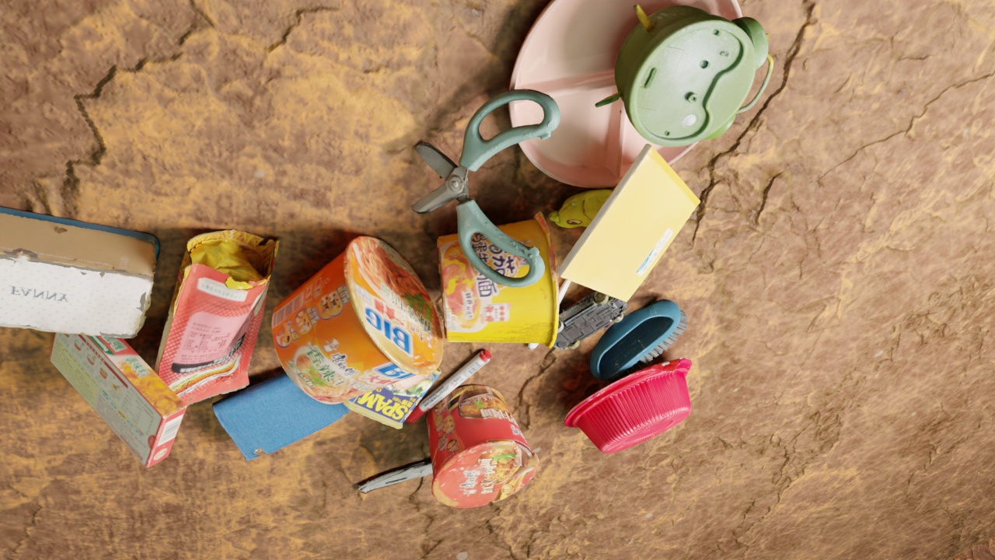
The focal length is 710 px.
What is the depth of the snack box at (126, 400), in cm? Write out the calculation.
Edges: (55, 333), (167, 456)
Actual size across the view: about 15.6 cm
Apparent size = sqrt((167 - 55)^2 + (456 - 333)^2) = 166 px
Depth = focal length * actual size / apparent size = 710 * 15.6 / 166 = 66.7 cm
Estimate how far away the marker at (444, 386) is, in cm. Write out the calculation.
Edges: (406, 420), (489, 351)
Actual size across the view: about 13.7 cm
Apparent size = sqrt((489 - 406)^2 + (420 - 351)^2) = 108 px
Depth = focal length * actual size / apparent size = 710 * 13.7 / 108 = 90.1 cm
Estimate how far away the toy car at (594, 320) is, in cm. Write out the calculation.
Edges: (553, 346), (626, 302)
Actual size across the view: about 10.3 cm
Apparent size = sqrt((626 - 553)^2 + (346 - 302)^2) = 85 px
Depth = focal length * actual size / apparent size = 710 * 10.3 / 85 = 86.0 cm
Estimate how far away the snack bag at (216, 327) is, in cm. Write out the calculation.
Edges: (232, 230), (194, 403)
Actual size across the view: about 17.3 cm
Apparent size = sqrt((232 - 194)^2 + (403 - 230)^2) = 177 px
Depth = focal length * actual size / apparent size = 710 * 17.3 / 177 = 69.4 cm
